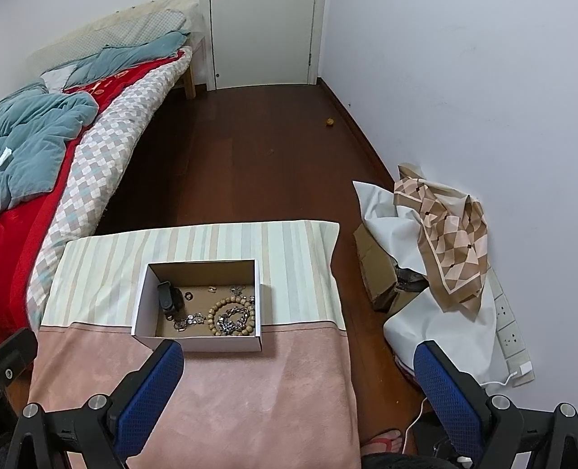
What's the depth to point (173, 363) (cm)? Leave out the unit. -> 9.4
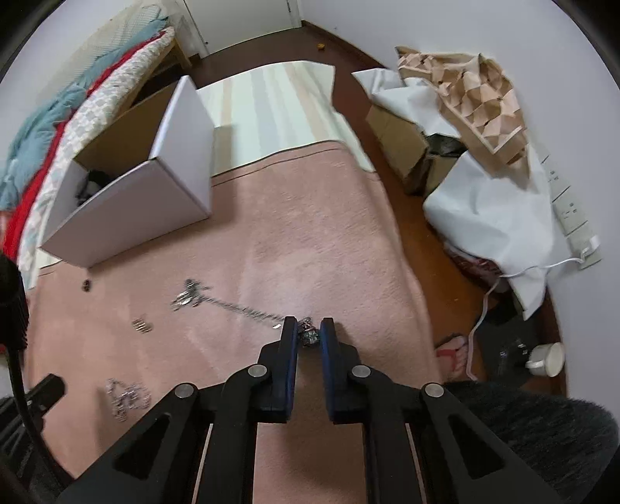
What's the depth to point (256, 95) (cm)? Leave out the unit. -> 21.7
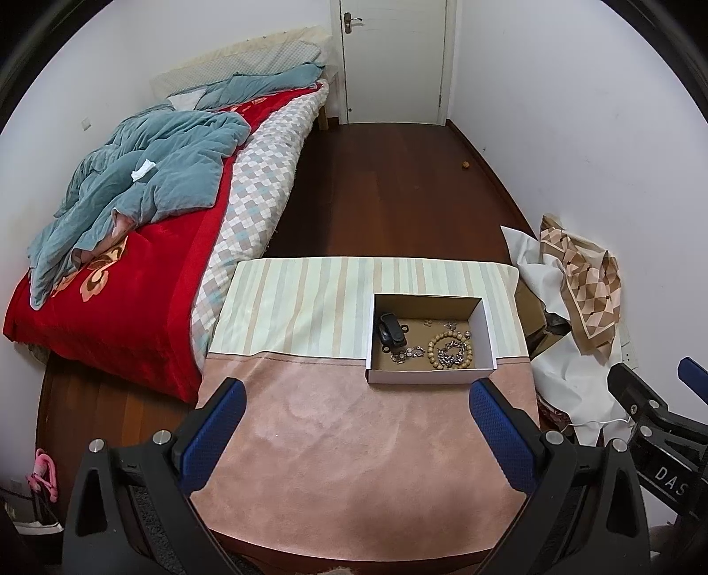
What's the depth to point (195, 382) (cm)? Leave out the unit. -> 46.3
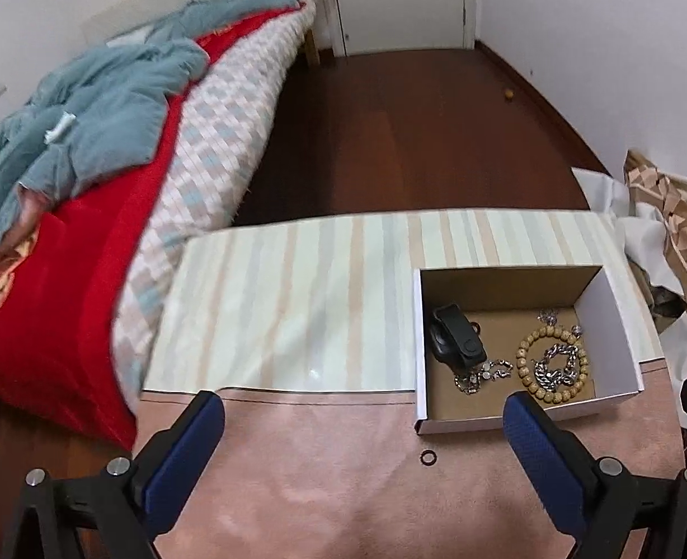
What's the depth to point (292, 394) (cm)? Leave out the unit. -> 29.5
